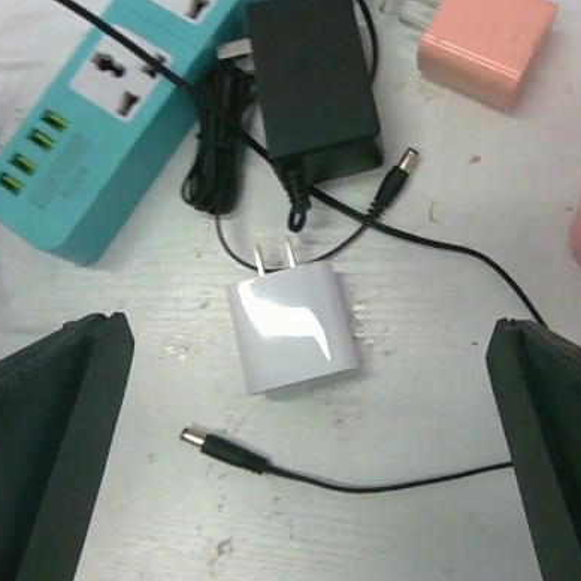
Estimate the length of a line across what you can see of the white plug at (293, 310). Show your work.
Physical size ≈ 4.2 cm
Endpoints: (233, 326), (341, 299)
Apparent size = sqrt((341 - 233)^2 + (326 - 299)^2) = 111 px
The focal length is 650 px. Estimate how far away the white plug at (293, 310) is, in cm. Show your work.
Depth = focal length * physical size / apparent size = 650 * 4.2 / 111 = 24.6 cm
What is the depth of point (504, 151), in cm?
26.9
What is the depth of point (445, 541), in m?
0.24
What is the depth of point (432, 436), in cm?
25.1
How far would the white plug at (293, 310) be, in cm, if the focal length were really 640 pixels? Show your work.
Depth = focal length * physical size / apparent size = 640 * 4.2 / 111 = 24.2 cm
